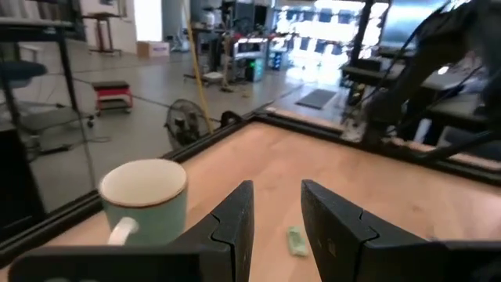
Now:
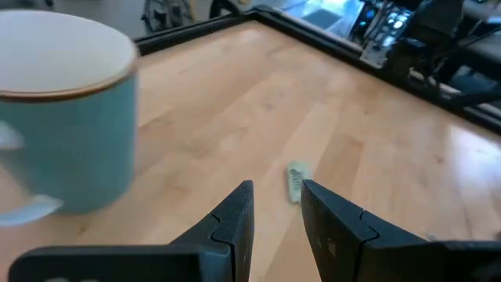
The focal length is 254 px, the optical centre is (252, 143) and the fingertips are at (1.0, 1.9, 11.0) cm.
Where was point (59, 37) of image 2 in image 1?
[146, 175]
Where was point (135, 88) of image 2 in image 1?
[186, 194]
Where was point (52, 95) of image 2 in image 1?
[146, 205]
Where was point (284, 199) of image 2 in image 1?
[287, 254]
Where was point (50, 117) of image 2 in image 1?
[145, 217]
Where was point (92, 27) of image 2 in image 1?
[161, 165]
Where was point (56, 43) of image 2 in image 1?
[146, 178]
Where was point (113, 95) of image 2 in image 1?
[176, 200]
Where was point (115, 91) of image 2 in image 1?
[177, 198]
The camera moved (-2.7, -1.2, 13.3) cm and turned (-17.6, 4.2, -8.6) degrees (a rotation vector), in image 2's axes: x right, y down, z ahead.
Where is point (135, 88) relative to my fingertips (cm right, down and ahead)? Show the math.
Same point in image 1: (186, 194)
Lens distortion: small
Corrected for the turn = (186, 194) rotated by (17.6, -4.2, 8.6) degrees = (165, 104)
Parallax in x = 165 - 135 = 30 px
Pixels from centre = 165 - 252 = -87 px
Depth = (focal length * move right - pixels from centre * move ahead) / parallax = (254 * (-2.7) - (-87) * 13.3) / 30 = (-685.8 - (-1157.1)) / 30 = 471.3 / 30 = 15.7 cm
Right of the camera = (x - centre x) * depth / focal length = (135 - 252) * 15.7 / 254 = -7.2 cm
Down from the camera = (y - centre y) * depth / focal length = (88 - 143) * 15.7 / 254 = -3.4 cm
From the fingertips = (right, down, depth) - fingertips = (-7.2, -3.4, 15.7) - (1.0, 1.9, 11.0) = (-8.2, -5.3, 4.7) cm
Between the fingers? no
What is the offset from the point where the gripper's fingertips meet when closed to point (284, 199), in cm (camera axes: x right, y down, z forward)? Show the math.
Same point in image 1: (287, 254)
Lens distortion: small
Corrected for the turn = (287, 254) rotated by (17.6, -4.2, 8.6) degrees = (256, 172)
Parallax in x = 256 - 284 = -28 px
Pixels from centre = 256 - 252 = 4 px
Depth = (focal length * move right - pixels from centre * move ahead) / parallax = (254 * (-2.7) - 4 * 13.3) / (-28) = (-685.8 - 53.2) / (-28) = -739 / (-28) = 26.4 cm
Right of the camera = (x - centre x) * depth / focal length = (284 - 252) * 26.4 / 254 = 3.3 cm
Down from the camera = (y - centre y) * depth / focal length = (199 - 143) * 26.4 / 254 = 5.8 cm
From the fingertips = (right, down, depth) - fingertips = (3.3, 5.8, 26.4) - (1.0, 1.9, 11.0) = (2.3, 3.9, 15.4) cm
Between the fingers? no
